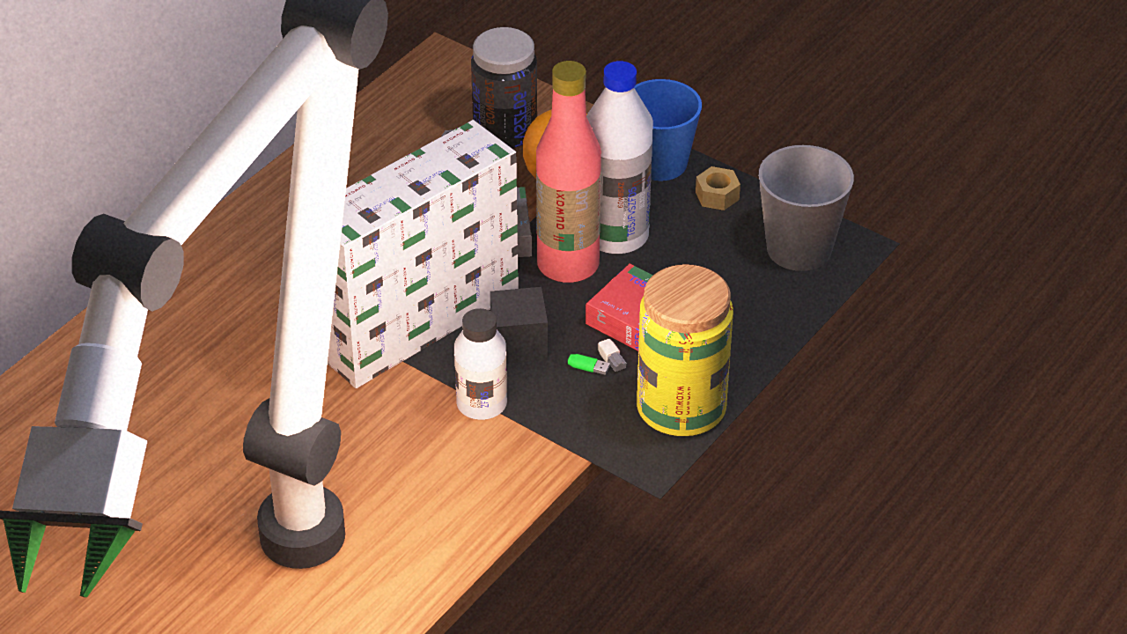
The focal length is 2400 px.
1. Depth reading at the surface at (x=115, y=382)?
about 1.71 metres
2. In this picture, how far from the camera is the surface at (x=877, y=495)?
about 3.06 metres
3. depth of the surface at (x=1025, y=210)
about 3.45 metres
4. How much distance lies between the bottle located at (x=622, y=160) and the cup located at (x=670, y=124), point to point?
about 0.19 metres
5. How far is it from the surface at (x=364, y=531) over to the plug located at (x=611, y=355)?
about 0.30 metres
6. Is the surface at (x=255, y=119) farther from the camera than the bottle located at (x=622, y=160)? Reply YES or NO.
NO
